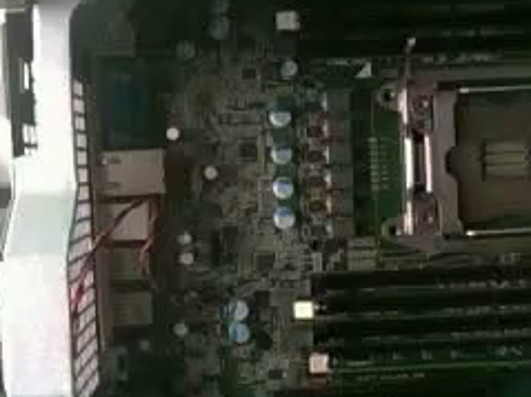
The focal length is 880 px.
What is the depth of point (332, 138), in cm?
35.5
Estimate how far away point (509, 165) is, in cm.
36.0
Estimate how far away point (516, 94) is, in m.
0.360
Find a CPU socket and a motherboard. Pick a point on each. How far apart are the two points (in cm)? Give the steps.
CPU socket: at (505, 143), depth ≈ 36.0 cm
Motherboard: at (481, 249), depth ≈ 36.0 cm
Gap across the image ≈ 4.5 cm
Depth gap = 36.0 − 36.0 = 0.0 cm
Distance = √(gap across the image² + depth gap²) = √(4.5² + 0.0²) = 4.5 cm
